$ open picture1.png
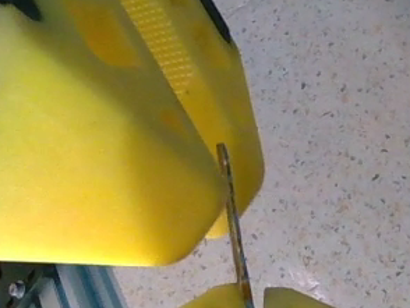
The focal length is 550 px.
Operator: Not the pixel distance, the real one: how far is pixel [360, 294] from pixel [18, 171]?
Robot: A straight line from pixel [360, 294] to pixel [18, 171] would be 0.237 m long.
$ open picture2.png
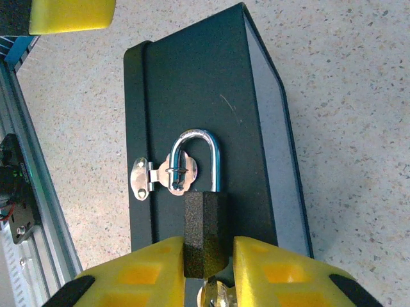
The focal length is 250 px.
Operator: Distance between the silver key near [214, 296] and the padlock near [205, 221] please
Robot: The straight-line distance between the silver key near [214, 296] and the padlock near [205, 221] is 0.036 m.
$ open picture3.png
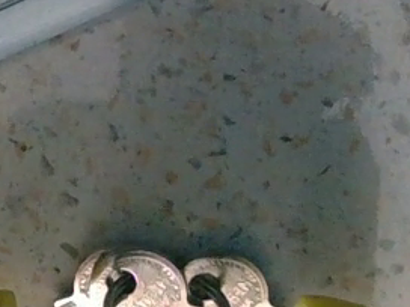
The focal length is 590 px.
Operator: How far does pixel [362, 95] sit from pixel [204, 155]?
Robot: The distance of pixel [204, 155] from pixel [362, 95] is about 0.027 m.
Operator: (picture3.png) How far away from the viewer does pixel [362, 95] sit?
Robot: The camera is separated from pixel [362, 95] by 0.098 m.
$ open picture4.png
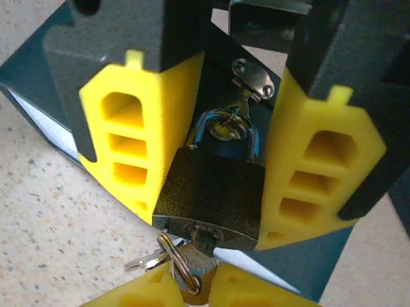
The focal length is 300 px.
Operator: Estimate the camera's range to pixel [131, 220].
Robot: Seen from the camera, pixel [131, 220] lies at a depth of 0.233 m.
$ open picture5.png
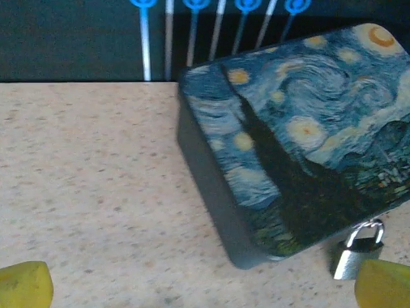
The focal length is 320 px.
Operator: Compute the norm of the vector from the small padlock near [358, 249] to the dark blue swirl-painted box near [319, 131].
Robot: distance from the small padlock near [358, 249] to the dark blue swirl-painted box near [319, 131] is roughly 0.088 m
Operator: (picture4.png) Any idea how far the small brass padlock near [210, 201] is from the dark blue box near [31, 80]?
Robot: The segment joining the small brass padlock near [210, 201] and the dark blue box near [31, 80] has a length of 0.084 m.
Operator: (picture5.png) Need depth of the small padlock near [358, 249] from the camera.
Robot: Along the camera's viewing axis, the small padlock near [358, 249] is 0.214 m out.
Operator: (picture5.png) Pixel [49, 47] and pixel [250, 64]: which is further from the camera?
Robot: Comparing how far pixel [49, 47] and pixel [250, 64] are from the camera, the farther is pixel [49, 47].
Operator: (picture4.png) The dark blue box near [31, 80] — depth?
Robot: The distance between the lens and the dark blue box near [31, 80] is 0.113 m.
